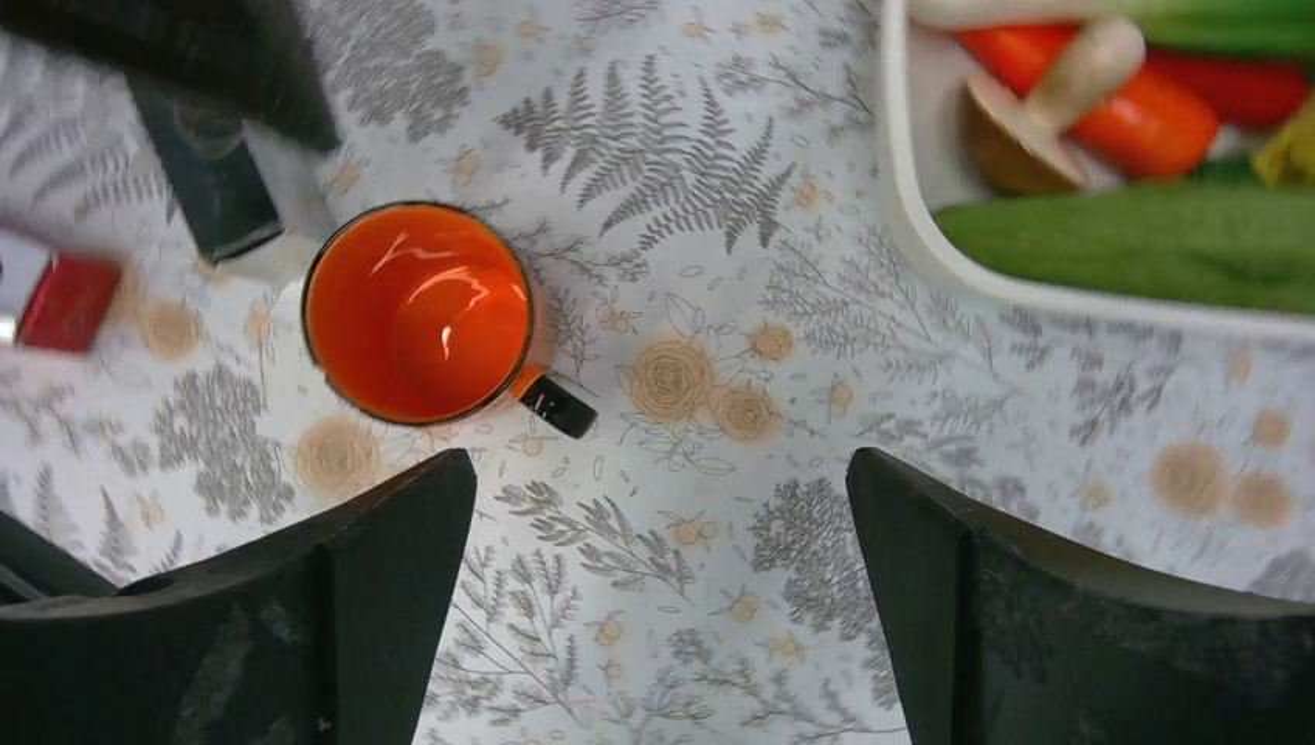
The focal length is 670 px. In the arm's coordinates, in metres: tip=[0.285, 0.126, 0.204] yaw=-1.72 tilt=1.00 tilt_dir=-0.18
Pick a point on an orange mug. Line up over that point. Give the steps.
Orange mug: at (422, 311)
Where the gripper would land: (646, 464)
Offset right in the image ≈ -0.110 m
Offset up in the image ≈ 0.074 m
Image right, in the arm's axes = (cos(yaw), sin(yaw)) = (cos(-1.72), sin(-1.72)) = (-0.149, -0.989)
Image up, in the arm's axes = (-sin(yaw), cos(yaw)) = (0.989, -0.149)
Move = offset right * image right + offset up * image up = -0.110 * (-0.149, -0.989) + 0.074 * (0.989, -0.149) = (0.090, 0.098) m
New position = tip + move = (0.285, 0.126) + (0.090, 0.098) = (0.375, 0.224) m
Distance to move = sqrt(0.090^2 + 0.098^2) = 0.133 m
Lined up already (within 0.02 m)? 0.133 >= 0.02, so no
